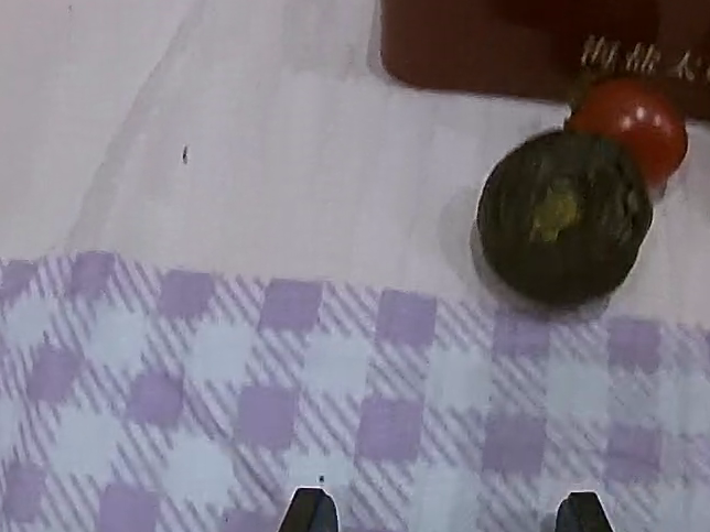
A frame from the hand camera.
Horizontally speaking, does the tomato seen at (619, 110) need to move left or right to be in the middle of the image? left
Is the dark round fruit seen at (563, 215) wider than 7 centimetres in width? no
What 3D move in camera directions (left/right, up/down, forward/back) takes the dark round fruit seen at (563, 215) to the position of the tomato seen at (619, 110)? right: 1.6 centimetres, up: 2.7 centimetres and forward: 1.3 centimetres
